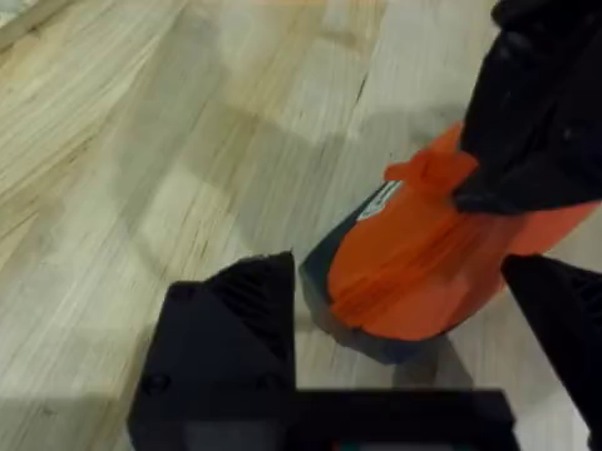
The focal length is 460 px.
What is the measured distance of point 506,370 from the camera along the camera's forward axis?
0.888 feet

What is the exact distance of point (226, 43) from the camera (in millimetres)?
316

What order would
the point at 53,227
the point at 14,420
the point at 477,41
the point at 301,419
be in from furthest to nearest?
1. the point at 477,41
2. the point at 53,227
3. the point at 14,420
4. the point at 301,419

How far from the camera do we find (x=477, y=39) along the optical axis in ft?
1.34

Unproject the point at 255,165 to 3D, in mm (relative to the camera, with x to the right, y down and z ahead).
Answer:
(-28, -36, 279)

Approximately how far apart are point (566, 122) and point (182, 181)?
19.6 cm

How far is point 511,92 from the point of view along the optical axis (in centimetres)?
16.4

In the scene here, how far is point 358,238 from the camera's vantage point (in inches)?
8.88

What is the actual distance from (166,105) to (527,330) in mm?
264

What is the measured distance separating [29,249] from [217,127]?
125 millimetres

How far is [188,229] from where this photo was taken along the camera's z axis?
0.816 ft

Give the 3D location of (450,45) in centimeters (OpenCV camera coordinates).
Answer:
(12.7, -15.3, 39.1)

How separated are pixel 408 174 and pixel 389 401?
5.00 inches

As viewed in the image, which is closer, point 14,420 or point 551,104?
point 551,104

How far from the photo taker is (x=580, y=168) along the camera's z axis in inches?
4.79

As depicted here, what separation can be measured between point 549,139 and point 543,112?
0.64 inches

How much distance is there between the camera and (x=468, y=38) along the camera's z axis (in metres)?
0.41

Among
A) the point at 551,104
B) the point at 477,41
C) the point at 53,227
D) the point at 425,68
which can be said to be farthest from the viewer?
the point at 477,41

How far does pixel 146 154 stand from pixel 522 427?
0.26 meters

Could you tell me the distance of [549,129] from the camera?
0.420 ft

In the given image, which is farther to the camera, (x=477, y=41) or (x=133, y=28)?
(x=477, y=41)

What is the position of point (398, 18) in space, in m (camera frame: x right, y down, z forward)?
(0.081, -0.174, 0.386)

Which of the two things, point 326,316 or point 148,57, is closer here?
point 326,316
